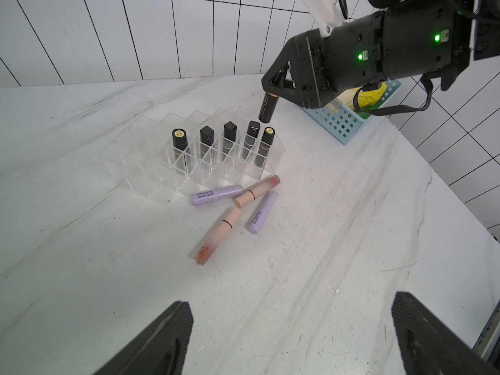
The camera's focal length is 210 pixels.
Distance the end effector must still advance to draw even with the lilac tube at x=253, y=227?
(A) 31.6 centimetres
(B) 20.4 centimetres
B
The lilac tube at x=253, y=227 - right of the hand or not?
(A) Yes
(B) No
B
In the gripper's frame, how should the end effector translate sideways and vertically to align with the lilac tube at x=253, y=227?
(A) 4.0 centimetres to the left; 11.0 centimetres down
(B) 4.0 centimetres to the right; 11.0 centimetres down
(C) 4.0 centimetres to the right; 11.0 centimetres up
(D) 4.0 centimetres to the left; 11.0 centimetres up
A
